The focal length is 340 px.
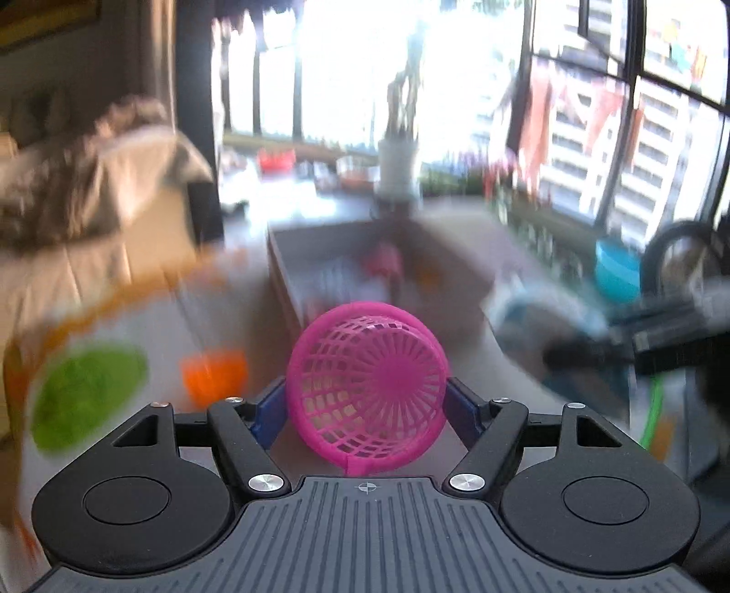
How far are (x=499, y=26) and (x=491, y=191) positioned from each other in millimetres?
1096

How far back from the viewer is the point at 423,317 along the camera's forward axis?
0.305m

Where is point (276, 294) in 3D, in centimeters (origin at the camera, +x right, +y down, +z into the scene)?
(-10.2, -0.8, 38.1)

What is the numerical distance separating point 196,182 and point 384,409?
912mm

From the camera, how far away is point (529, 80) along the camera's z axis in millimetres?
1550

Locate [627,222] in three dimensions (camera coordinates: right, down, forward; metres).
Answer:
(1.600, -0.487, 1.598)

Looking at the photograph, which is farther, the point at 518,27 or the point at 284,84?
the point at 284,84

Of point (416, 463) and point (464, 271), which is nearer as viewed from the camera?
point (416, 463)

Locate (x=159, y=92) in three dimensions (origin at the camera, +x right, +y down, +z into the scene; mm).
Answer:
(-687, -697, 824)

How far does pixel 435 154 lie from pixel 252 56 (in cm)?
236.3

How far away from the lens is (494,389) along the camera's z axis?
289 mm

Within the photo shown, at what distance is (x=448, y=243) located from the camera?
37.8 centimetres

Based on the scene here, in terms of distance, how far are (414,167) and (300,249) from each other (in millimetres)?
1797

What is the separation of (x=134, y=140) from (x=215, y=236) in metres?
0.871

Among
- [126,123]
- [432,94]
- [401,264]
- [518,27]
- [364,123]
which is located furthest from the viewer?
[364,123]

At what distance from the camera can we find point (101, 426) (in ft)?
0.702

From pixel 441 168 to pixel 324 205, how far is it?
0.811m

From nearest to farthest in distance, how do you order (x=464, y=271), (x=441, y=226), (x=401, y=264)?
(x=464, y=271)
(x=401, y=264)
(x=441, y=226)

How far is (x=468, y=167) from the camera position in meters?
1.676

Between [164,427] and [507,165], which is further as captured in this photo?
[507,165]

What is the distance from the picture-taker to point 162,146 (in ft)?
2.290

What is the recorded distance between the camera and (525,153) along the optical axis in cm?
184.7

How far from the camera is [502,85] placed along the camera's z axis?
1664mm
